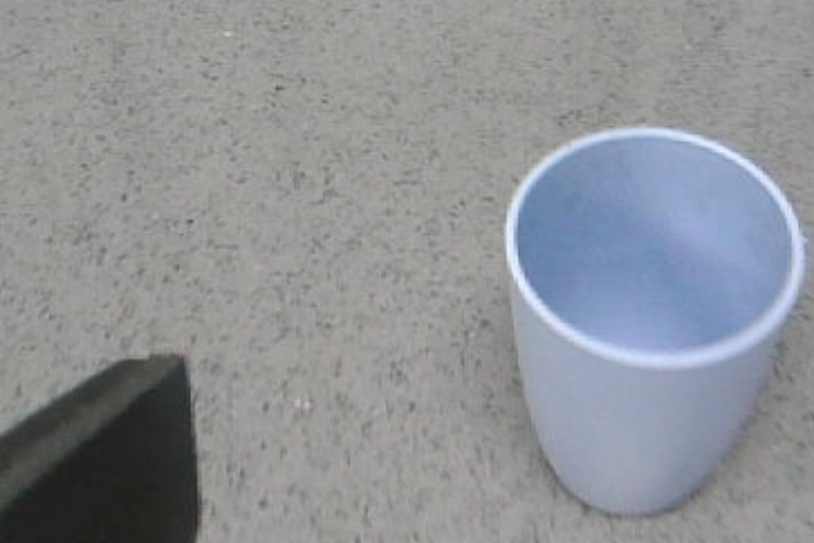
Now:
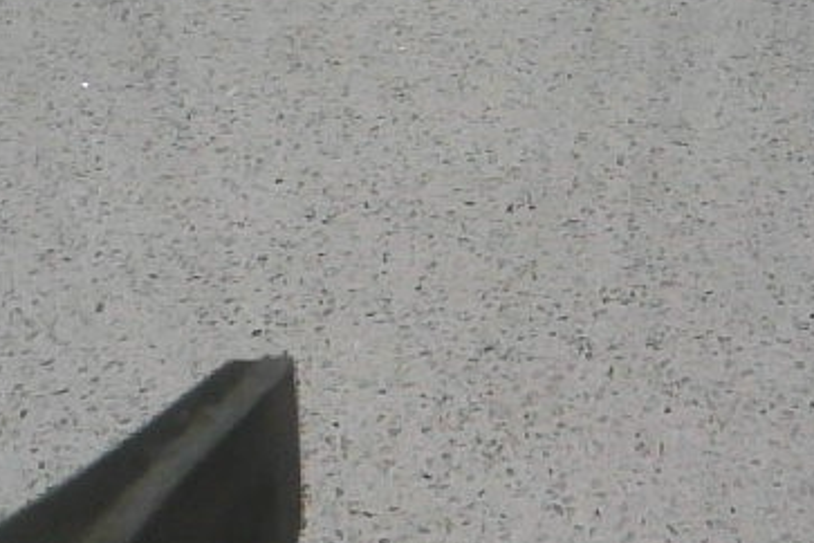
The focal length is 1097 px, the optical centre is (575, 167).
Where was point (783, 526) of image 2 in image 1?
out of view
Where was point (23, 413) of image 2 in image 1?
out of view
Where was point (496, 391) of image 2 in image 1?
out of view
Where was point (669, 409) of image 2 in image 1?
out of view
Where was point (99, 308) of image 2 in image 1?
out of view
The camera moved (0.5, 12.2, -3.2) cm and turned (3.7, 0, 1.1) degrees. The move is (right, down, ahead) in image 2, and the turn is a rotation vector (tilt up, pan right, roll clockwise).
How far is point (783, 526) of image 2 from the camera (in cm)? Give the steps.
Same point in image 1: out of view, so can't triangulate
Depth ~ 28.2 cm
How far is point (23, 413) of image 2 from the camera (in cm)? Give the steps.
Same point in image 1: out of view, so can't triangulate
Depth ~ 30.3 cm
